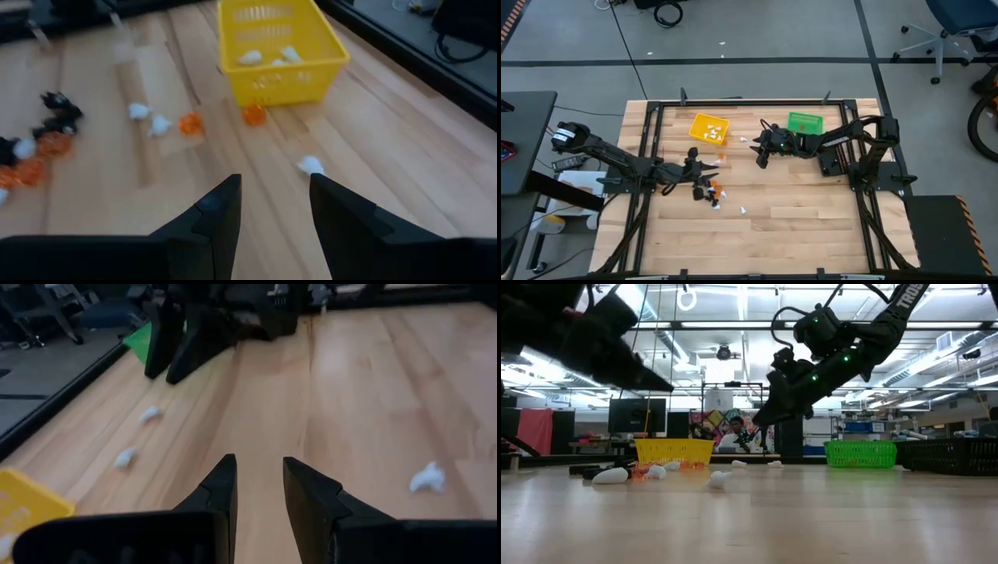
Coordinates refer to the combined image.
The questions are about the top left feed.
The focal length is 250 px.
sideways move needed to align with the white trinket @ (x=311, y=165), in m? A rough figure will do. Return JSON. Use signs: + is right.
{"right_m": 0.04}

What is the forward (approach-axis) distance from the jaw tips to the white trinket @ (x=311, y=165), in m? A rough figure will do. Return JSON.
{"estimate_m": 0.09}

